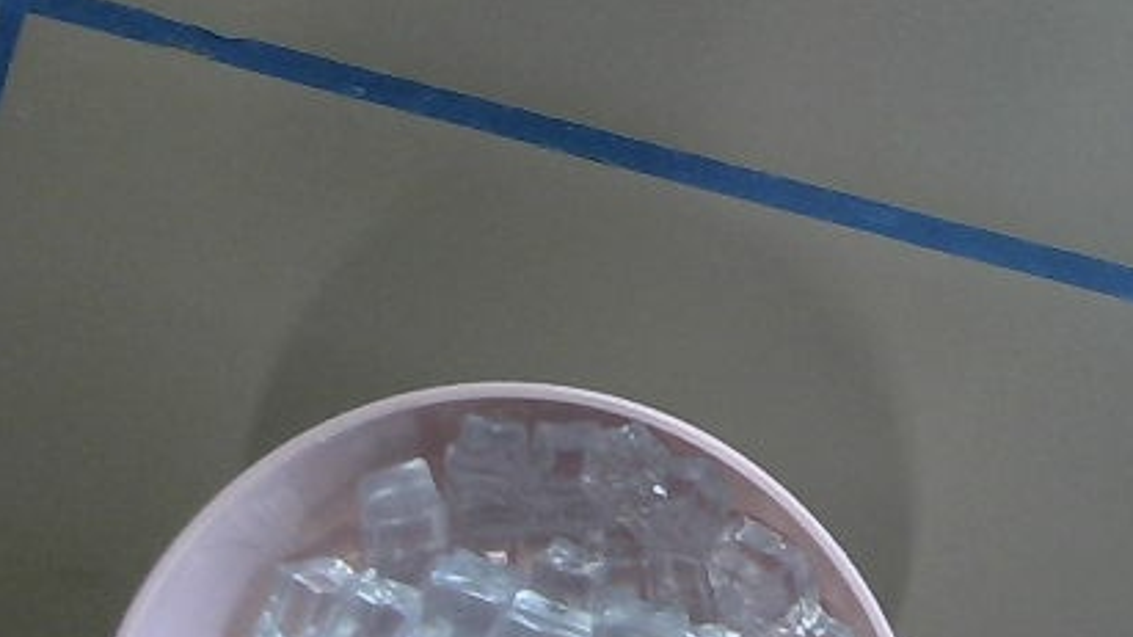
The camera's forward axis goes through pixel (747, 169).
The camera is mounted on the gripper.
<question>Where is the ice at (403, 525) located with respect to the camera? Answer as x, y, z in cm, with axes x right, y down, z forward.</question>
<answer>(-9.5, 9.9, 35.4)</answer>
